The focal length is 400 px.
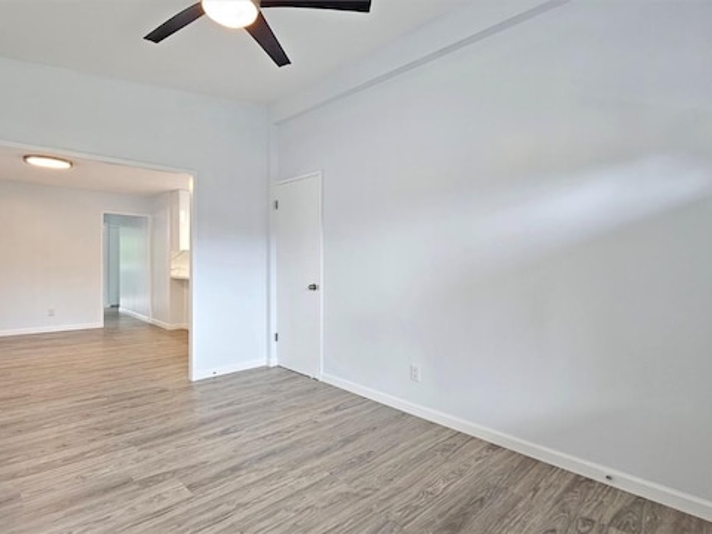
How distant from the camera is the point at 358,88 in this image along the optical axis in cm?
342

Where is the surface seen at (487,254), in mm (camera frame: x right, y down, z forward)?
(856, -83, 2675)

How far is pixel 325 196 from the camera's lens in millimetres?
3831

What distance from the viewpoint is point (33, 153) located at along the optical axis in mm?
3170

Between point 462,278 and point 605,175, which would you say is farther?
point 462,278

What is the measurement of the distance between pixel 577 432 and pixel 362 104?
287cm

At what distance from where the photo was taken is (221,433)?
2721 mm

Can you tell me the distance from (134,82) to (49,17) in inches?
38.6

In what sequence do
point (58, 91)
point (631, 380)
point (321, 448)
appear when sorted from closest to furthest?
point (631, 380), point (321, 448), point (58, 91)

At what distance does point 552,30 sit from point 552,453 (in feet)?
8.10

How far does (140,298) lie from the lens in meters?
7.98

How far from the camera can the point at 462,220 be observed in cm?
280

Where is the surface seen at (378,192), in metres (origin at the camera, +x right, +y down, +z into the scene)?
(0.18, -0.62, 3.36)

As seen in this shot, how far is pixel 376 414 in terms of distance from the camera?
3.13 m

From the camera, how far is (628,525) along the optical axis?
1.87 m

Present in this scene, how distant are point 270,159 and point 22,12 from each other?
2.29m

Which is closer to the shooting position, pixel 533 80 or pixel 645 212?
pixel 645 212

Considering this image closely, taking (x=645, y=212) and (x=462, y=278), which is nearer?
(x=645, y=212)

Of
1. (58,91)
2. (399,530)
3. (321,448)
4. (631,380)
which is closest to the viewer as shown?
(399,530)

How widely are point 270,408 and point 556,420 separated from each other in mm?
2040

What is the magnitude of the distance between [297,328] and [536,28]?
3198mm

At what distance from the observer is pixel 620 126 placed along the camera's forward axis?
215 centimetres

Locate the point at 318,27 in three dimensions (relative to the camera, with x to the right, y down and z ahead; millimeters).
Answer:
(-274, -1689, 2822)
